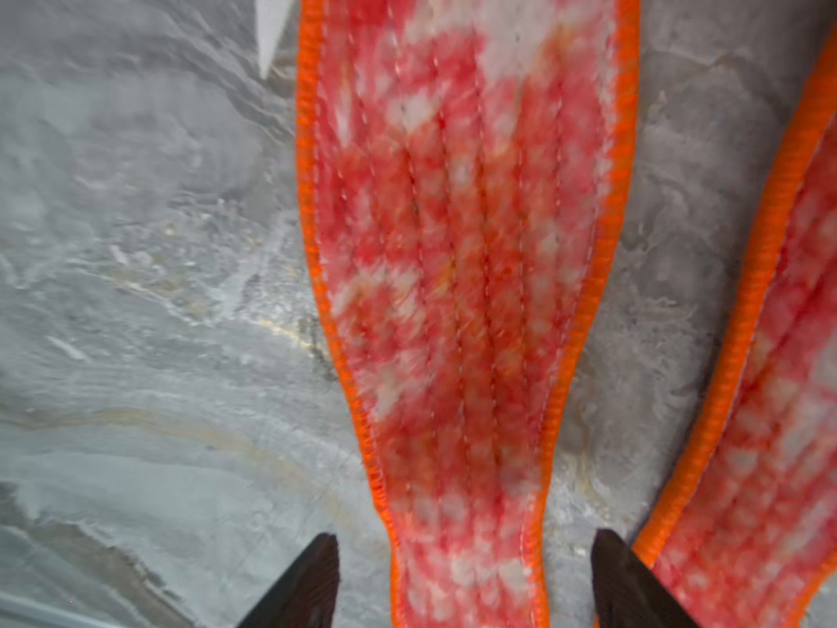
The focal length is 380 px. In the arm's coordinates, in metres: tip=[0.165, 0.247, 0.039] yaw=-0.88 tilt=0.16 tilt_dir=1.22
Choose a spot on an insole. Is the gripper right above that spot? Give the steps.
Insole: at (465, 105)
Where the gripper would land: (476, 488)
Gap right in the image ~ -0.004 m
Gap up in the image ~ 0.097 m
Image right, in the arm's axes = (cos(yaw), sin(yaw)) = (cos(-0.88), sin(-0.88)) = (0.637, -0.771)
Image up, in the arm's axes = (-sin(yaw), cos(yaw)) = (0.771, 0.637)
Move = gap right * image right + gap up * image up = -0.004 * (0.637, -0.771) + 0.097 * (0.771, 0.637) = (0.072, 0.065) m
Target = tip + move = (0.165, 0.247) + (0.072, 0.065) = (0.237, 0.312) m
Length of the move = sqrt(0.072**2 + 0.065**2) = 0.097 m
Lined up (within 0.02 m)? 0.097 >= 0.02, so no
